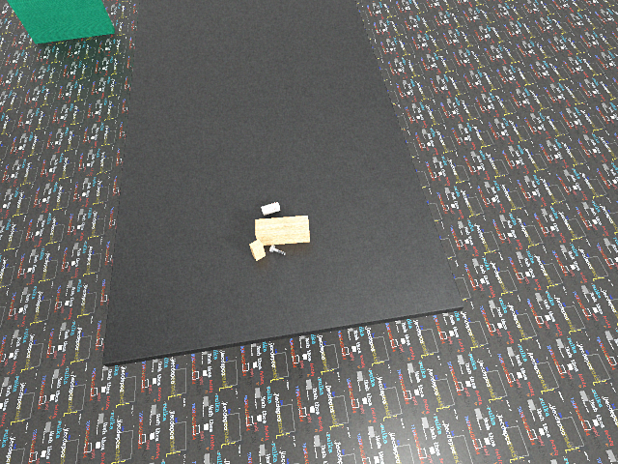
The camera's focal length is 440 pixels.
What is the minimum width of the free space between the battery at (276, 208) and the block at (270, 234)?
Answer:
1.8 inches
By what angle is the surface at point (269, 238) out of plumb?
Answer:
1°
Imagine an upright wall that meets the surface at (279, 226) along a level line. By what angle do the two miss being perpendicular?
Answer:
0°
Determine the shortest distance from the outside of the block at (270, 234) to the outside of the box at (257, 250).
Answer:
0.6 inches
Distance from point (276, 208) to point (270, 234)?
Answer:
4.4 inches
